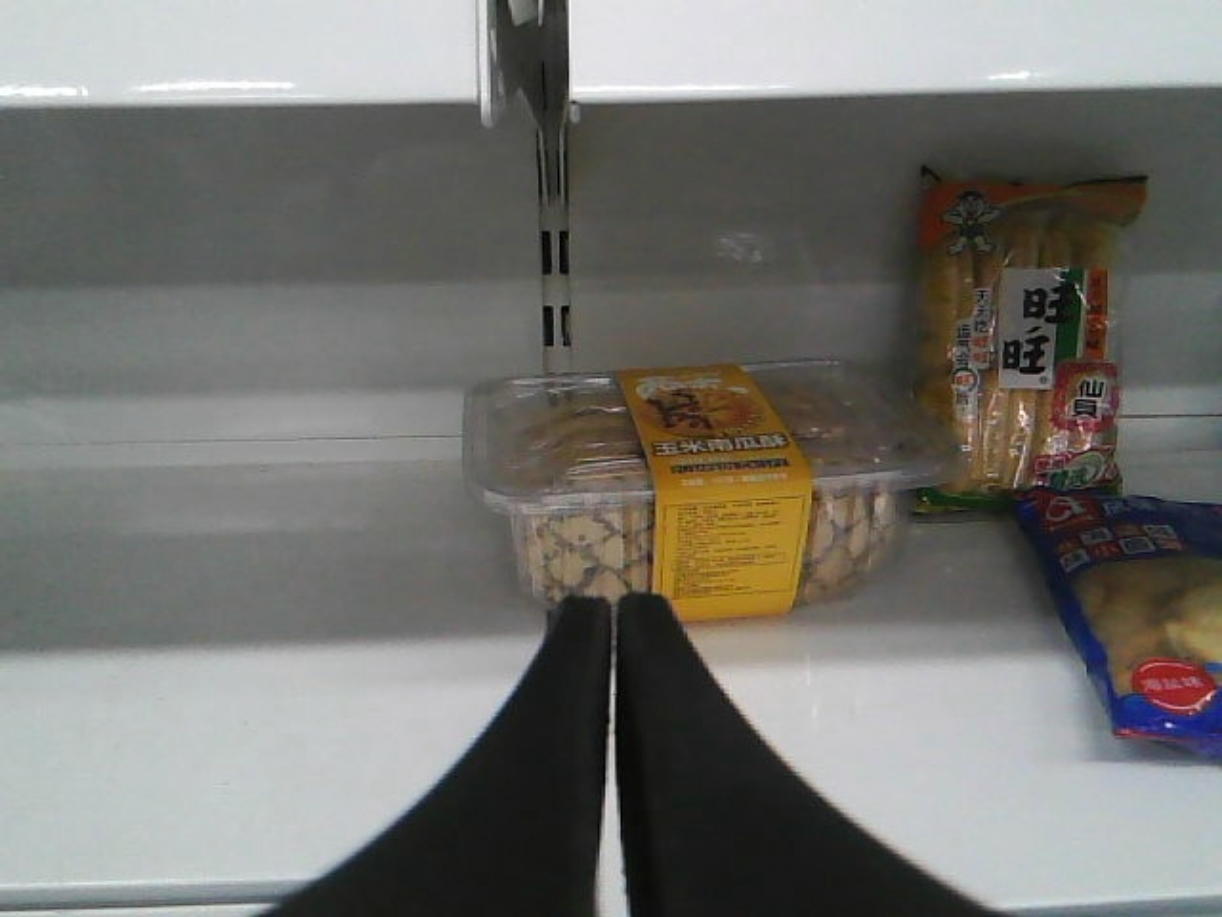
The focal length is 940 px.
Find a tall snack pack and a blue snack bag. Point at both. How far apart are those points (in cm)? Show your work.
Tall snack pack: at (1016, 362), depth ~ 54.7 cm
Blue snack bag: at (1131, 562), depth ~ 45.6 cm
Offset across the image ~ 10.4 cm
Depth offset = 54.7 - 45.6 = 9.1 cm
Total distance = sqrt(offset across the image**2 + depth offset**2) = sqrt(10.4**2 + 9.1**2) = 13.8 cm
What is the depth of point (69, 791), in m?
0.379
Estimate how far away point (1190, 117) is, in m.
0.567
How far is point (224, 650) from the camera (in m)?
0.461
